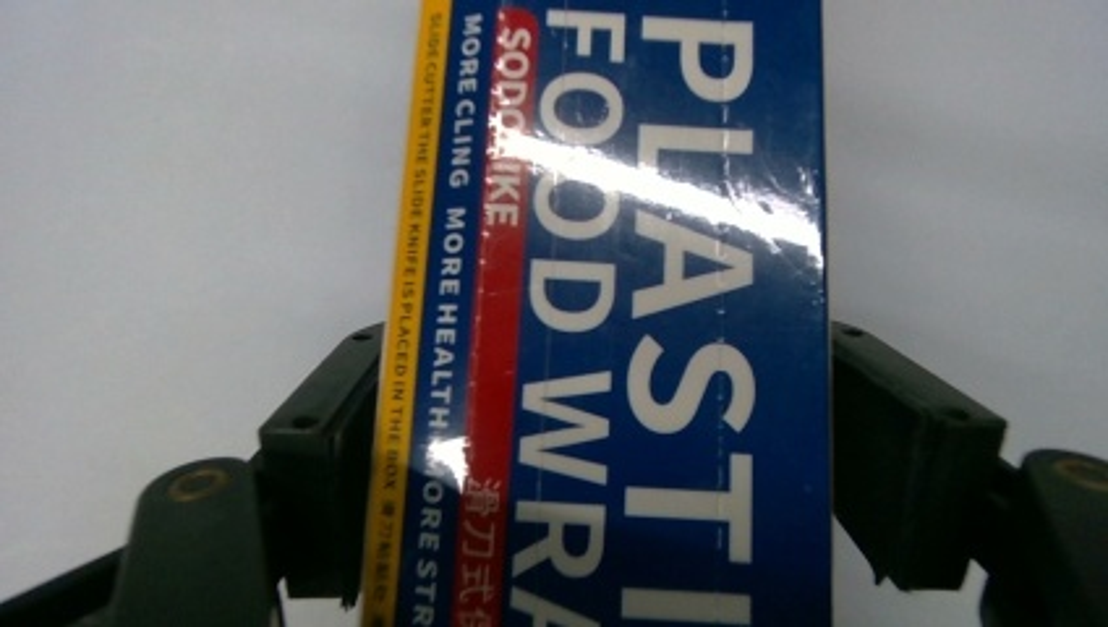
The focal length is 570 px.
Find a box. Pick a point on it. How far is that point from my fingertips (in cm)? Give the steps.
Where the fingertips would meet: at (598, 346), depth ~ 11.2 cm
Box: at (602, 495), depth ~ 6.4 cm
Ahead = object depth - fingertip depth = 6.4 - 11.2 = -4.8 cm
Right of the fingertips ~ -0.3 cm
Down from the fingertips ~ 1.4 cm
Straight-line distance = sqrt(ahead**2 + right**2 + down**2) = sqrt((-4.8)**2 + (-0.3)**2 + 1.4**2) = 5.0 cm
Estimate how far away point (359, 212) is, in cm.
13.2
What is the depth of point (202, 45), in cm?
14.0
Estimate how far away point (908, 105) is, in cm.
12.8
